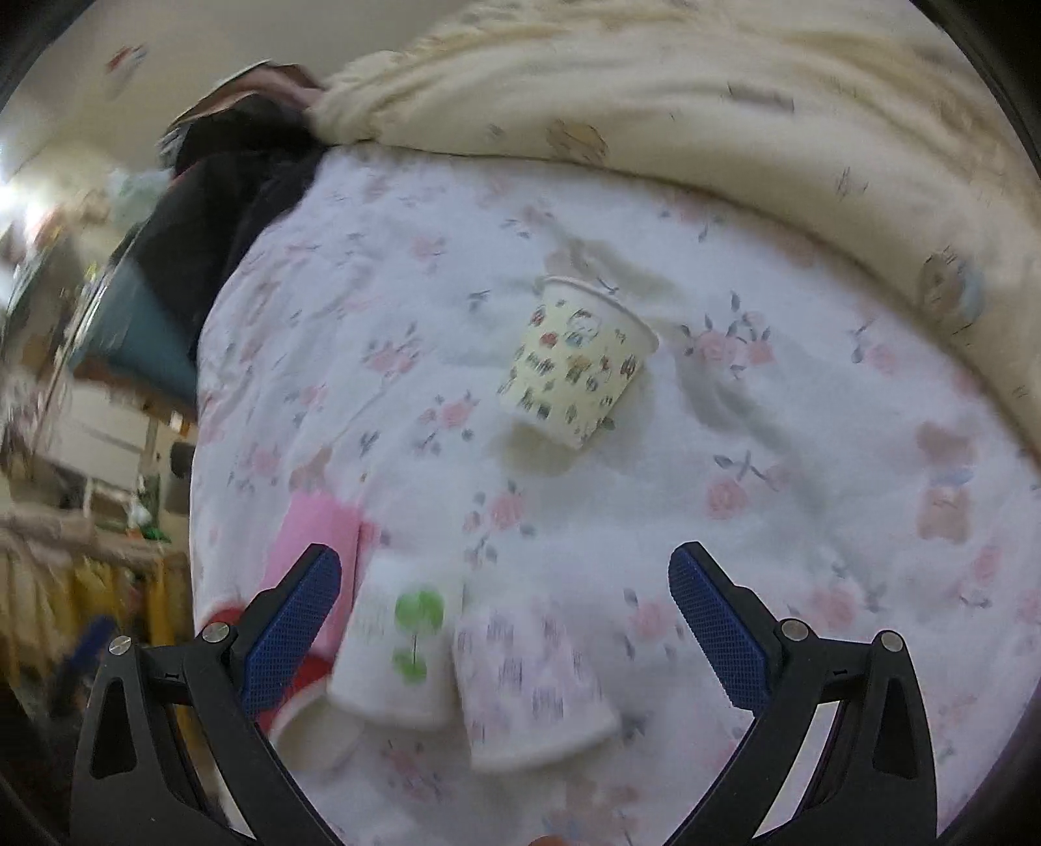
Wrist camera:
Does the Hello Kitty paper cup seen at x=583, y=347 measure less than 130mm from side to side? yes
Compute the depth of the Hello Kitty paper cup seen at x=583, y=347 in camera coordinates. The depth is 179mm.
